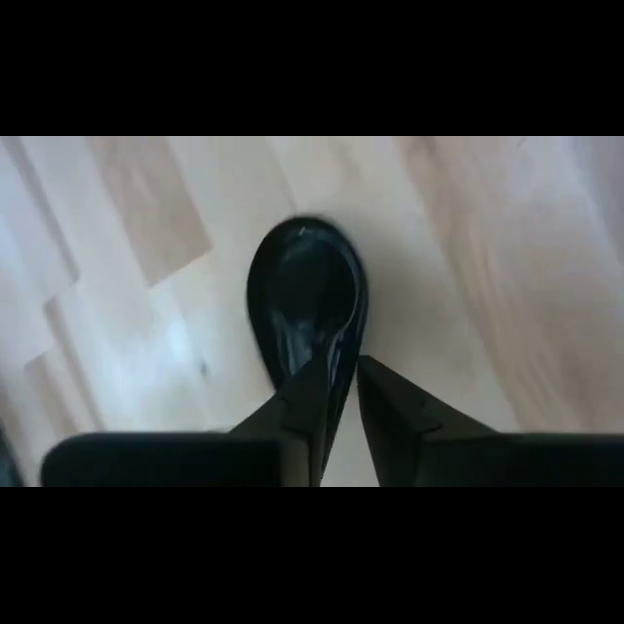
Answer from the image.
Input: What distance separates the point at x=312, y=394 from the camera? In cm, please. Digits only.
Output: 7.5
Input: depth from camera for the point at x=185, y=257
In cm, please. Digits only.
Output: 14.8
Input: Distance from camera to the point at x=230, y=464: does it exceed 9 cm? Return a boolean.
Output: False
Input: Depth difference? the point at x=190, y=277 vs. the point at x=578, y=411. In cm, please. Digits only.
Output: 5.0
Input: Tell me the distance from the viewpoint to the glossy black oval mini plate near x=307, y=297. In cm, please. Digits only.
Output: 12.0
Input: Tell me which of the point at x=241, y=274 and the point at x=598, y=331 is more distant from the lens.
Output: point at x=241, y=274
